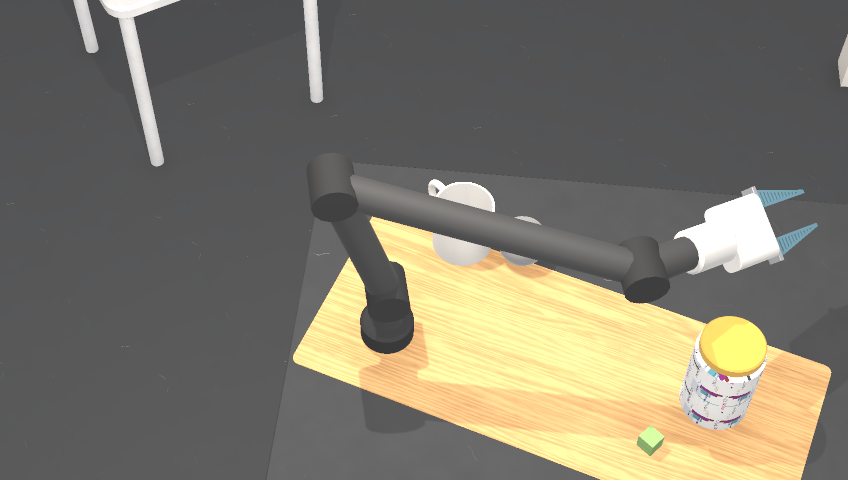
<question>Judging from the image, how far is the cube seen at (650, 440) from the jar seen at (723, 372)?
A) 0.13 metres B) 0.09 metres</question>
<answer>A</answer>
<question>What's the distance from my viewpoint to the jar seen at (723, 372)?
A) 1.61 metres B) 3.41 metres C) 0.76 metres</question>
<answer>A</answer>
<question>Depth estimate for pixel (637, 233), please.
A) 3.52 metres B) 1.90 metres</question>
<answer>B</answer>
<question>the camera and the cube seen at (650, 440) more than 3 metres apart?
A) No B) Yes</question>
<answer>A</answer>
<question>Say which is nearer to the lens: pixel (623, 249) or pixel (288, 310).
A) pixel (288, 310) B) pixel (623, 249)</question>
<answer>B</answer>
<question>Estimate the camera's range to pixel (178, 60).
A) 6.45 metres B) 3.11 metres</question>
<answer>B</answer>
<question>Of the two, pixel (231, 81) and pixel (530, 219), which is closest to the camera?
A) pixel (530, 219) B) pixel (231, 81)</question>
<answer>A</answer>
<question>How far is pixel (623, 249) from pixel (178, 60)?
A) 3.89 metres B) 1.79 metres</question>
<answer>B</answer>
